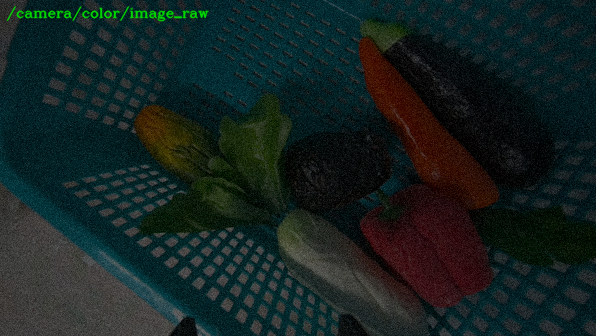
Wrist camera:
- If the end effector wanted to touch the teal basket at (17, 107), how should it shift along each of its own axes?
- 146 mm to the left, 59 mm up and 94 mm forward to reach the teal basket at (17, 107).
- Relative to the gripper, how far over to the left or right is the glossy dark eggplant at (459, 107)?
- Maybe 126 mm to the right.
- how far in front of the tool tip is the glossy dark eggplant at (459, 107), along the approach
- Approx. 100 mm.
